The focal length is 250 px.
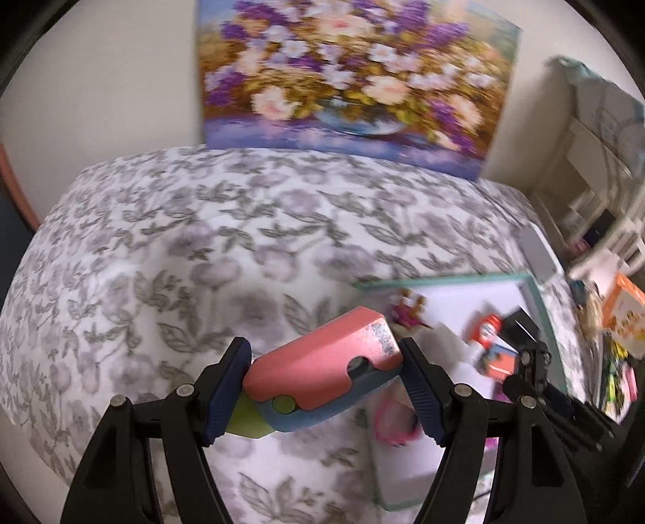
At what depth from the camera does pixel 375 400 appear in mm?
218

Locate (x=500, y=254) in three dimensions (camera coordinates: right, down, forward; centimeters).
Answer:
(30.1, -3.8, 33.8)

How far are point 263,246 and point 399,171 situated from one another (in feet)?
0.972

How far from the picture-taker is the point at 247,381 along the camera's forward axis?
0.098 metres

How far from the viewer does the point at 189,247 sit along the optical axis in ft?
0.997

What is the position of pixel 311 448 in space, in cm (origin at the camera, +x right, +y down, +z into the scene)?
(-0.9, 16.1, 19.3)

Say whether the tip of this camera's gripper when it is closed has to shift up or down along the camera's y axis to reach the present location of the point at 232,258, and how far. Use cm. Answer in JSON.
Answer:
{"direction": "up", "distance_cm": 5.9}

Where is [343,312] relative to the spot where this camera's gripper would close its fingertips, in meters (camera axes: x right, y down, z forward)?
(0.024, 0.004, 0.140)

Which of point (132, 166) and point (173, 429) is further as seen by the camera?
point (132, 166)

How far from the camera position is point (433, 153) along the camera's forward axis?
1.357ft

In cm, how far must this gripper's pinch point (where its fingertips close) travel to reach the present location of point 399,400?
13.9

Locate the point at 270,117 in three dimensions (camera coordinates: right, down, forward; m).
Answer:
(-0.096, -0.303, 0.392)

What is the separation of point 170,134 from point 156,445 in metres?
0.612

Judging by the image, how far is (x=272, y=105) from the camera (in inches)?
14.72

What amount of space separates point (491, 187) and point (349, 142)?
1.132 ft

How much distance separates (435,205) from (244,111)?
15.51 inches

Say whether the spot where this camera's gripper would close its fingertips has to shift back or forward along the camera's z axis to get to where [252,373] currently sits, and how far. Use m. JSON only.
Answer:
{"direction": "back", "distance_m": 0.031}

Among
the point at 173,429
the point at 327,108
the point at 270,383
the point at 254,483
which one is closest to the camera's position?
the point at 173,429

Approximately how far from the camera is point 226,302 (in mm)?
267

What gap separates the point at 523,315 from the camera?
0.755ft

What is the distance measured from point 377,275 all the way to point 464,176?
0.350m

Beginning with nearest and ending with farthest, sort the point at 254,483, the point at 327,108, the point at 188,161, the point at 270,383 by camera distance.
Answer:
the point at 270,383, the point at 254,483, the point at 327,108, the point at 188,161

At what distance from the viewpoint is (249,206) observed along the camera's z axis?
34.4 centimetres

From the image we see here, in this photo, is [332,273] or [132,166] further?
[132,166]

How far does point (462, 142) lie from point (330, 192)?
0.982 ft

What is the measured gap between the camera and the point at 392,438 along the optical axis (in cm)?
18.9

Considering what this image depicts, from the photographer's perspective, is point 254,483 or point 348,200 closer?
point 254,483
